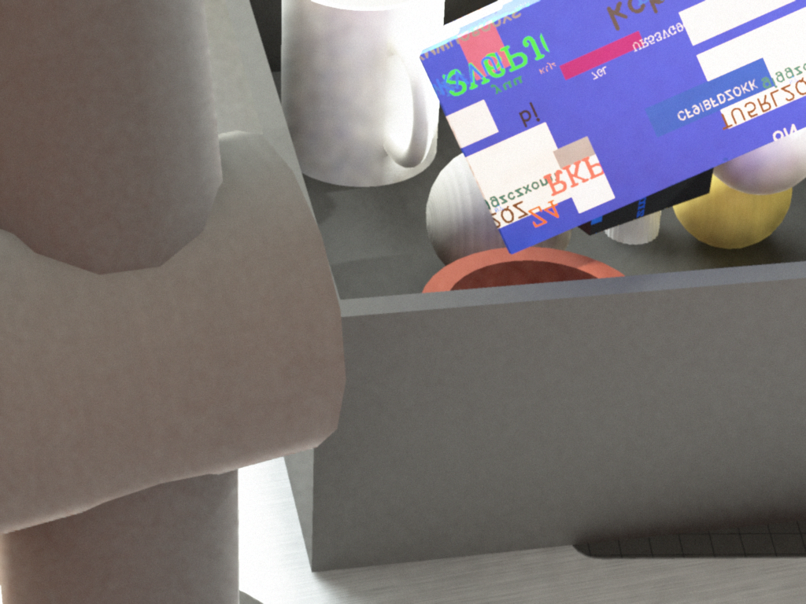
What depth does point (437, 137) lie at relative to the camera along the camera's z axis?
1129 mm

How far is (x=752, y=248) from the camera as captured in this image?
1.05m

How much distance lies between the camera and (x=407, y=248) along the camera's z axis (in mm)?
1043

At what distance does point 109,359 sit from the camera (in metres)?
0.62

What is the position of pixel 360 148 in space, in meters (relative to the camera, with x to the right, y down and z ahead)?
(-0.021, -0.074, 1.075)

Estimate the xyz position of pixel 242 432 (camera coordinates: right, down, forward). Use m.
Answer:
(-0.047, 0.038, 0.651)

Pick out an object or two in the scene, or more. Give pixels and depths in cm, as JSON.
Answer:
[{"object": "mug", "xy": [359, 88], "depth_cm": 105.6}]

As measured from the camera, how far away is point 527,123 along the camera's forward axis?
85.4cm

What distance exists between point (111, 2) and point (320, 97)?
470 mm

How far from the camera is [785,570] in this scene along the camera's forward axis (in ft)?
2.86

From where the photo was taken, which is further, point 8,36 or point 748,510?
point 748,510

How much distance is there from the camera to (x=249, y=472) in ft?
2.98

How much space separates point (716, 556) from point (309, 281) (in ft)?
0.97

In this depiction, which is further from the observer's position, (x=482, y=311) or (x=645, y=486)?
(x=645, y=486)

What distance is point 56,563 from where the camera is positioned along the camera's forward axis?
2.219ft

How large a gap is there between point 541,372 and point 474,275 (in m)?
0.13

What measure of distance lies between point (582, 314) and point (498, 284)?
0.476ft

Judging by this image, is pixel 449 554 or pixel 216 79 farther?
pixel 216 79
